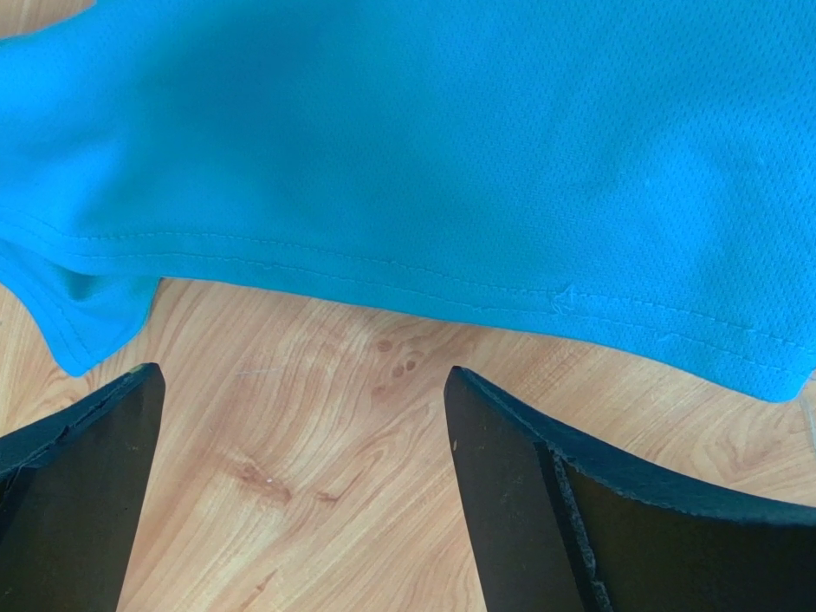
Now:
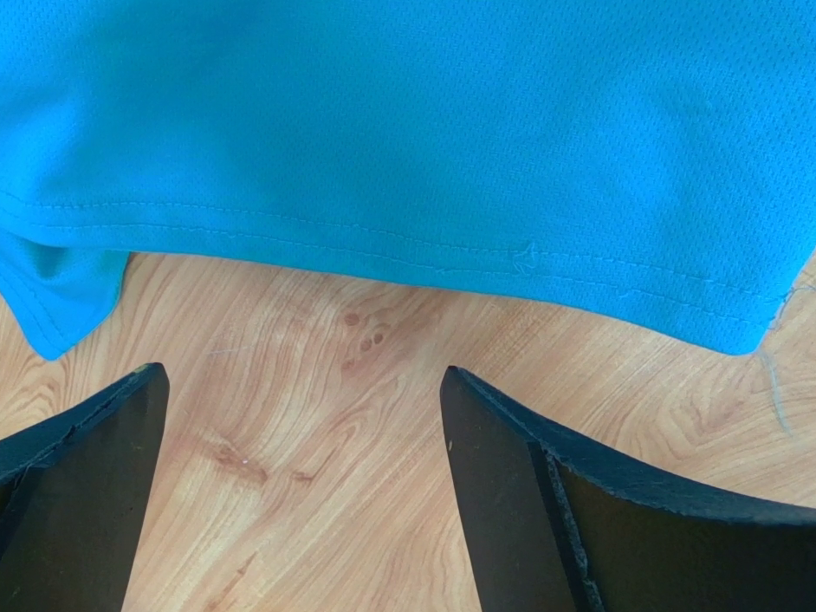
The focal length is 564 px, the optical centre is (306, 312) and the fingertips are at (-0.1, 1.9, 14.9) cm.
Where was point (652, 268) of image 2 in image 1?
[693, 314]
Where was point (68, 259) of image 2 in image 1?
[101, 283]
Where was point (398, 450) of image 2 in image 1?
[426, 475]
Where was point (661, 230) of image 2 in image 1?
[703, 278]
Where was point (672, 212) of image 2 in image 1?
[716, 262]
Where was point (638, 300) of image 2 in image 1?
[677, 344]
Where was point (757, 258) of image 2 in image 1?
[803, 312]
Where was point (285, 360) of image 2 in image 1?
[314, 383]
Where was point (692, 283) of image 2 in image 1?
[734, 331]
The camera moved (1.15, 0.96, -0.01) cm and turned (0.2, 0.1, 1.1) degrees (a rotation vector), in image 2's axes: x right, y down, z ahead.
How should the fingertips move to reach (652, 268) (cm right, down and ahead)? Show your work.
Same point in image 1: (693, 314)
Lens distortion: small
Corrected for the turn = (693, 314) rotated by (-0.2, -0.1, -1.1) degrees = (692, 309)
Disparity in y = 309 - 268 = 41 px
Pixels from centre = 309 - 312 = -3 px
Depth = (focal length × move down - pixels from centre × move ahead) / disparity = (564 × 0.96 - (-3) × (-0.01)) / 41 = (541.44 - 0.03) / 41 = 541.41 / 41 = 13.2 cm
Right of the camera = (x - centre x) × depth / focal length = (652 - 306) × 13.2 / 564 = 8.1 cm
Down from the camera = (y - centre y) × depth / focal length = (268 - 312) × 13.2 / 564 = -1.0 cm
Offset = (right, down, depth) - fingertips = (8.1, -1.0, 13.2) - (-0.1, 1.9, 14.9) = (8.2, -2.9, -1.7) cm
If I closed now, would that point be between the fingertips? no
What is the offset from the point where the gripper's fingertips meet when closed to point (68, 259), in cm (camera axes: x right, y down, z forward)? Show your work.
Same point in image 1: (101, 283)
Lens distortion: small
Corrected for the turn = (101, 283) rotated by (-0.2, -0.1, -1.1) degrees = (99, 289)
Disparity in x = 99 - 68 = 31 px
Pixels from centre = 99 - 306 = -207 px
Depth = (focal length × move right - pixels from centre × move ahead) / disparity = (564 × 1.15 - (-207) × (-0.01)) / 31 = (648.6 - 2.07) / 31 = 646.53 / 31 = 20.9 cm
Right of the camera = (x - centre x) × depth / focal length = (68 - 306) × 20.9 / 564 = -8.8 cm
Down from the camera = (y - centre y) × depth / focal length = (259 - 312) × 20.9 / 564 = -2.0 cm
Offset = (right, down, depth) - fingertips = (-8.8, -2.0, 20.9) - (-0.1, 1.9, 14.9) = (-8.7, -3.9, 6.0) cm
If I closed now, would that point be between the fingertips? no
